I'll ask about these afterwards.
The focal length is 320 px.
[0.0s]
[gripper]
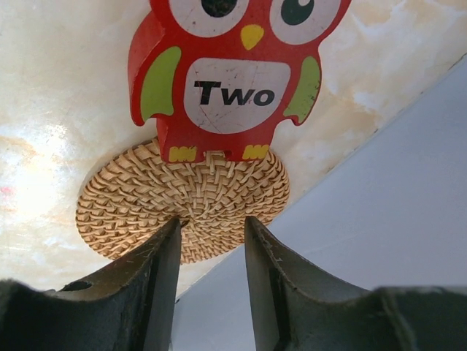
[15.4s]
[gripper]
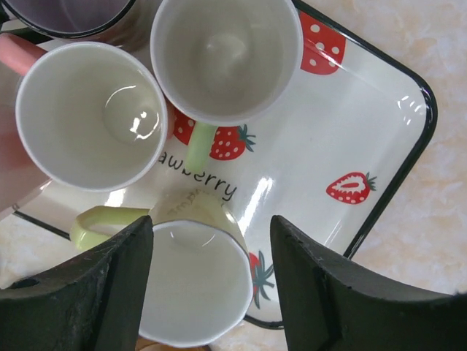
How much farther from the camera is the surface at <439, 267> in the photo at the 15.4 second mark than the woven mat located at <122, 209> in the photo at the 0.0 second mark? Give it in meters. 0.191m
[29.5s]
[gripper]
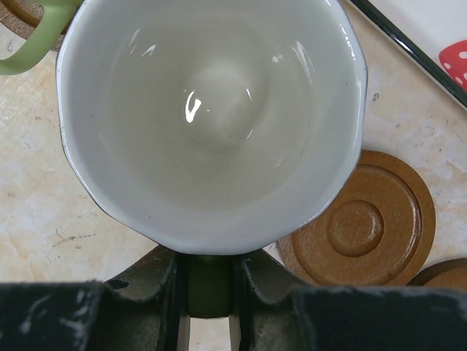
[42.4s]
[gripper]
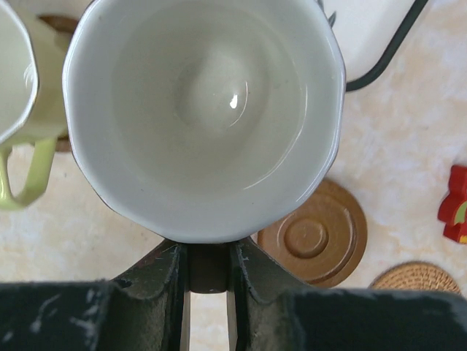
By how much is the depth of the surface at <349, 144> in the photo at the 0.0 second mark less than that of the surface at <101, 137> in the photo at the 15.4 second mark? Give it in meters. 0.093m
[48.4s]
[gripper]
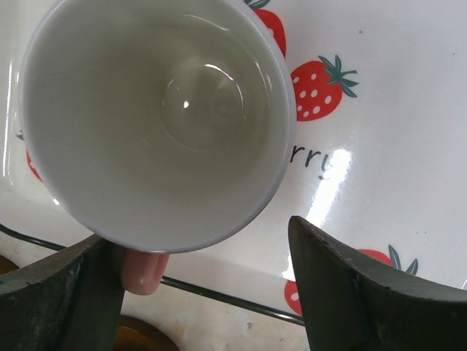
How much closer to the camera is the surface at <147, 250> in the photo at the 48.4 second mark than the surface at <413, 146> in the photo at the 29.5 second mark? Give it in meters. 0.125m
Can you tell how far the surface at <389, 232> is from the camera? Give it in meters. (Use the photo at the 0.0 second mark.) 0.194m
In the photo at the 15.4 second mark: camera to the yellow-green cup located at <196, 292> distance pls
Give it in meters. 0.222m
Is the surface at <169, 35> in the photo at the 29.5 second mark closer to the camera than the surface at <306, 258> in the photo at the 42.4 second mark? yep
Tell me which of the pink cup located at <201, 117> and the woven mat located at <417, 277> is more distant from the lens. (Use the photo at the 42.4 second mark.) the woven mat
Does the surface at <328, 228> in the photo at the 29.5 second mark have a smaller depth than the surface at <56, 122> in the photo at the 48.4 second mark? nope
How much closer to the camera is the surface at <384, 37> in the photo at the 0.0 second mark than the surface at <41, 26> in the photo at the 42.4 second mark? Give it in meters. 0.061m
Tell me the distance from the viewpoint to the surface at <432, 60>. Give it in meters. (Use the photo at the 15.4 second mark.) 0.281m
